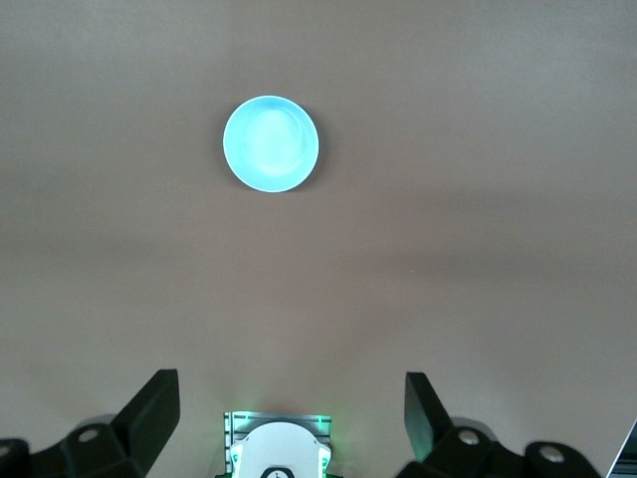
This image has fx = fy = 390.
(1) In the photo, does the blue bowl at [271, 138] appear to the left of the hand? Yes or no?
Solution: yes
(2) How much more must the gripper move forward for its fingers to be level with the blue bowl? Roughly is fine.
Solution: The fingertips would draw level with the blue bowl after a forward move of 38 cm.
